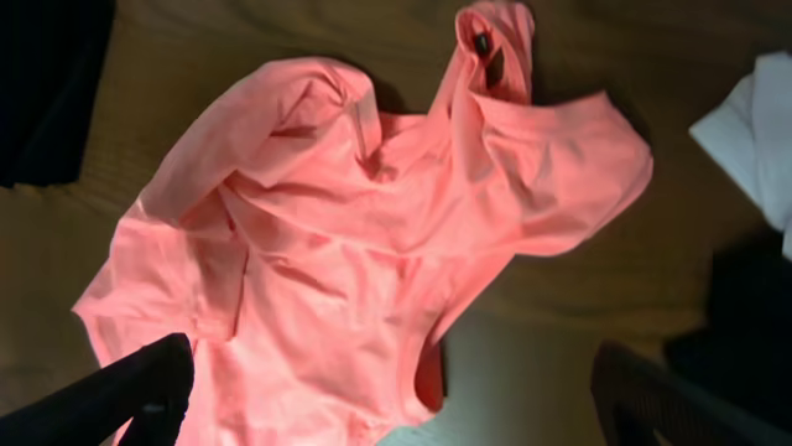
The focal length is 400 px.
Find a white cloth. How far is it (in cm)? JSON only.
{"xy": [744, 131], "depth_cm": 26.9}
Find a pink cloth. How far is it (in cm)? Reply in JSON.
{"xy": [328, 218], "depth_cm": 36.2}
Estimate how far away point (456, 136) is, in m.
0.303
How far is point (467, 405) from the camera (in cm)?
31.9
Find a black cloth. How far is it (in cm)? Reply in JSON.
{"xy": [56, 30], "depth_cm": 43.5}
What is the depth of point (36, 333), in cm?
45.2
